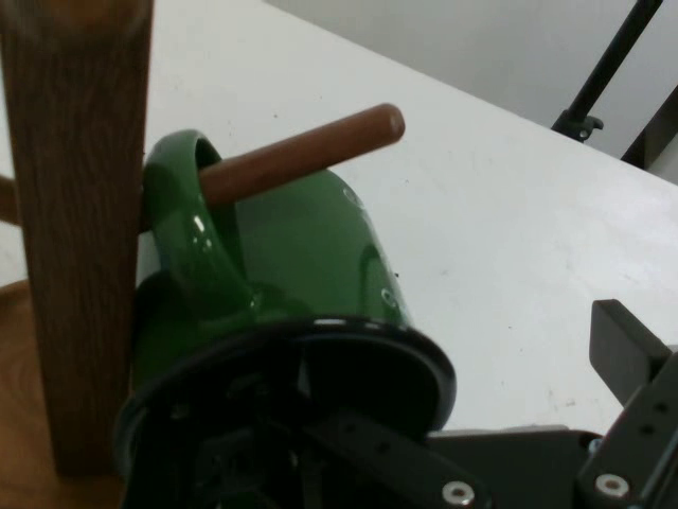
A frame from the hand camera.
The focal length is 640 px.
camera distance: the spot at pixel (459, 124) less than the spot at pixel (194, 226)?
nope
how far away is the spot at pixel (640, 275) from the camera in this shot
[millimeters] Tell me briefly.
Estimated at 404 millimeters.
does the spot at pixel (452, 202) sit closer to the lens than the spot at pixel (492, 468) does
nope
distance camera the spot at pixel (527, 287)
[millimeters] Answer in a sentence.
It's roughly 367 millimeters from the lens.
